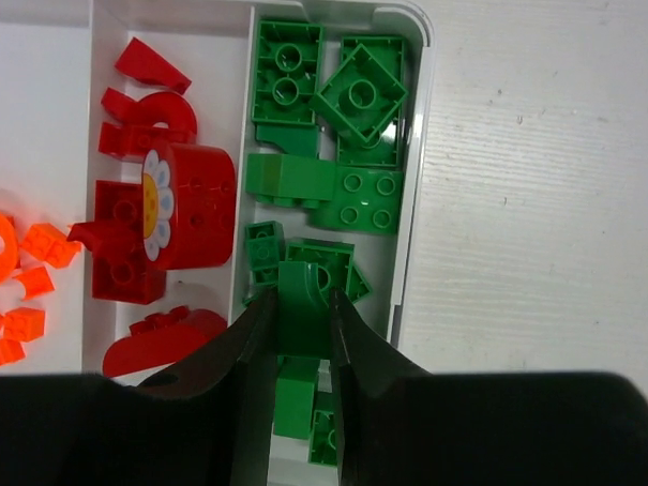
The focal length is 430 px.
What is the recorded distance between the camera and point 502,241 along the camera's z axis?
236 millimetres

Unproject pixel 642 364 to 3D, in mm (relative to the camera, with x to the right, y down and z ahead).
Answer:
(180, 69, 238)

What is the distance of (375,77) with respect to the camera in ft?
0.646

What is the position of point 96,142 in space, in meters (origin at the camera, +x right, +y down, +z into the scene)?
(-0.117, -0.052, 0.215)

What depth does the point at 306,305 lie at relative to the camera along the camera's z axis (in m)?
0.123

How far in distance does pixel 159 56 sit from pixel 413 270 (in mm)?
180

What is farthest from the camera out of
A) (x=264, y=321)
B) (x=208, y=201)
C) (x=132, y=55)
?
(x=132, y=55)

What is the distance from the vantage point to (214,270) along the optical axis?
24.1cm

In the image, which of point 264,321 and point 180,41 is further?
point 180,41

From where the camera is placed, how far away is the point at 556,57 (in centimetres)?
22.6

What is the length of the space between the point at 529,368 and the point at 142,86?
0.268 meters

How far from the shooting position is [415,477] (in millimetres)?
29

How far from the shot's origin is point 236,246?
0.207 m

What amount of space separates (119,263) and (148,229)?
28mm

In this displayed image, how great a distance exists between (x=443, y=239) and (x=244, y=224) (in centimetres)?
11.0

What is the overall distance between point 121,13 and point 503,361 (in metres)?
0.280

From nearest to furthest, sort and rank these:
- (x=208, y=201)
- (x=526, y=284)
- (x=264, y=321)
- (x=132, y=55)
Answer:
1. (x=264, y=321)
2. (x=208, y=201)
3. (x=132, y=55)
4. (x=526, y=284)

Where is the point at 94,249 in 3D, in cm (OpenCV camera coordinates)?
(-10.5, 0.3, 19.1)

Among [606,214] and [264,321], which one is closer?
[264,321]

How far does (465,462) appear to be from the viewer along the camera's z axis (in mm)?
30

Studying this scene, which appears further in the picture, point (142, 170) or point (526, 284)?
point (526, 284)

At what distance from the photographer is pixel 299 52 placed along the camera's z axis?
202 mm

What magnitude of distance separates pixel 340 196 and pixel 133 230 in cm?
10.9
